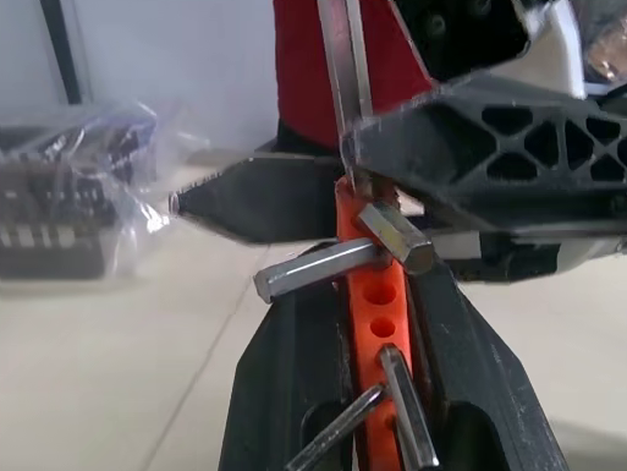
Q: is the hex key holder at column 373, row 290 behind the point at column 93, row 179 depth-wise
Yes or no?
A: no
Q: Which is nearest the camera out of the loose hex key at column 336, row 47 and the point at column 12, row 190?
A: the loose hex key at column 336, row 47
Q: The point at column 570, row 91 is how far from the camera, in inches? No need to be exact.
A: 6 inches
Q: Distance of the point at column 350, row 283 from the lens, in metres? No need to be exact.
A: 0.07 metres
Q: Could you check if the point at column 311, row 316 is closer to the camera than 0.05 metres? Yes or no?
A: no
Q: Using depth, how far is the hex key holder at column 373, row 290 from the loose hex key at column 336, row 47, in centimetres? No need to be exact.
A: 4 centimetres
